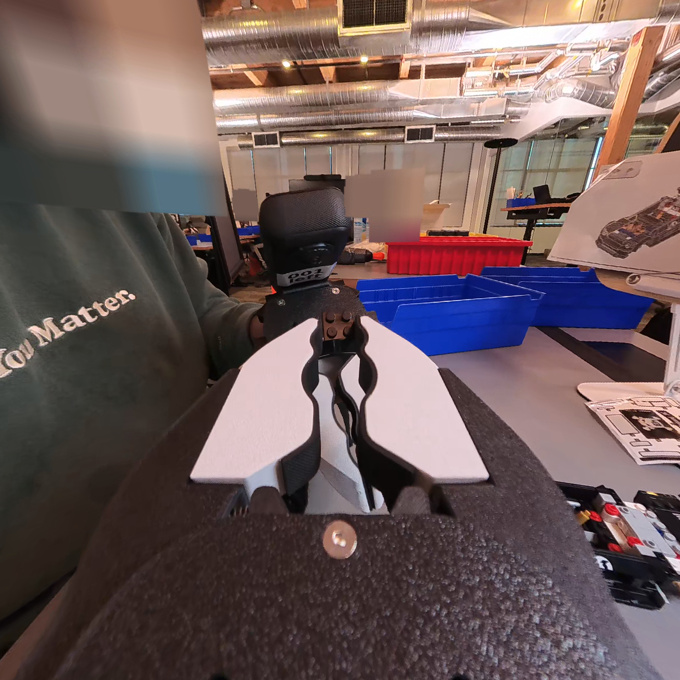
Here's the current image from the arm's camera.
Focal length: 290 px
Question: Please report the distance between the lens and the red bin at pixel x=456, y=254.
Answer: 857 mm

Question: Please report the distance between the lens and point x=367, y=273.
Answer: 930 mm

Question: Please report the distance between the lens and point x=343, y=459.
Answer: 162 mm

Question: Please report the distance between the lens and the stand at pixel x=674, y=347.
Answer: 343 mm

